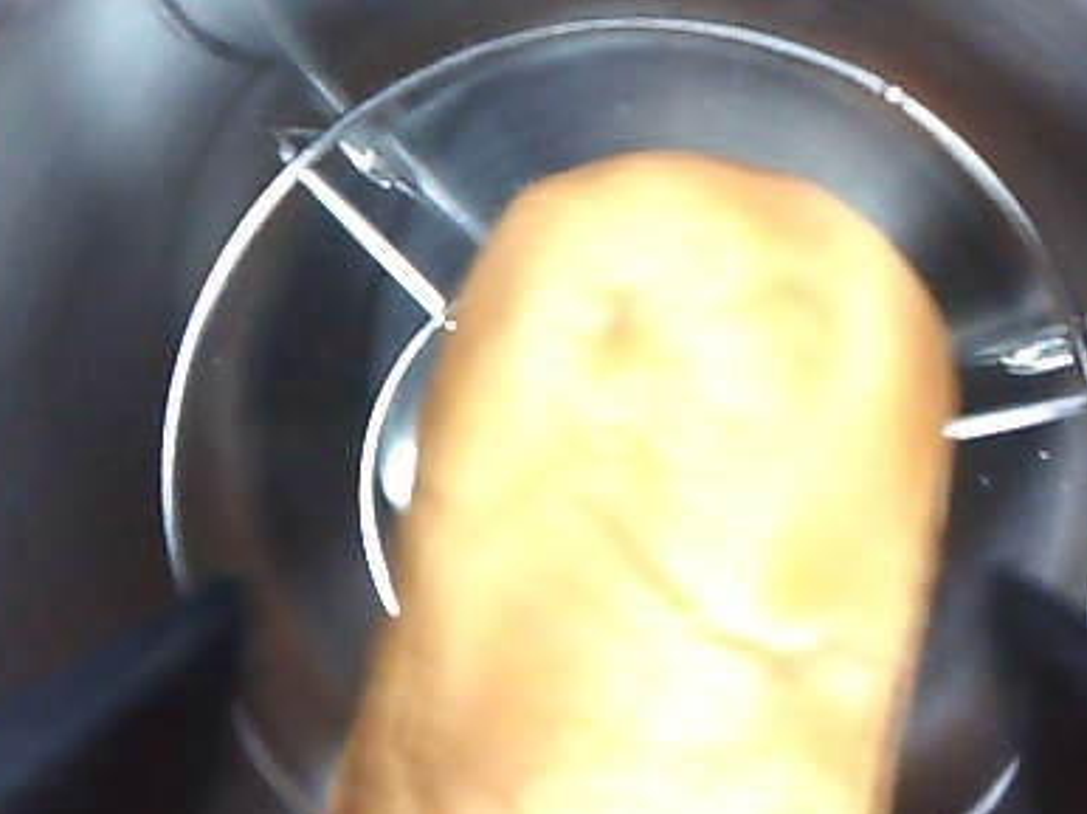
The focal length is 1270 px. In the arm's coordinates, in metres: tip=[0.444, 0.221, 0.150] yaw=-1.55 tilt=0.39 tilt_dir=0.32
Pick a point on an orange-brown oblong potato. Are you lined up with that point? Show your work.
Orange-brown oblong potato: pixel (663, 598)
Spot straight below the gripper: (624, 613)
Error right in the image ~ 0.005 m
Error up in the image ~ 0.006 m
Image right, in the arm's axes = (cos(yaw), sin(yaw)) = (cos(-1.55), sin(-1.55)) = (0.021, -1.000)
Image up, in the arm's axes = (-sin(yaw), cos(yaw)) = (1.000, 0.021)
Move = error right * image right + error up * image up = 0.005 * (0.021, -1.000) + 0.006 * (1.000, 0.021) = (0.006, -0.005) m
Goal = tip + move = (0.444, 0.221) + (0.006, -0.005) = (0.450, 0.216) m
Distance to move = sqrt(0.006**2 + (-0.005)**2) = 0.008 m
Lined up (within 0.02 m)? 0.008 < 0.02, so yes
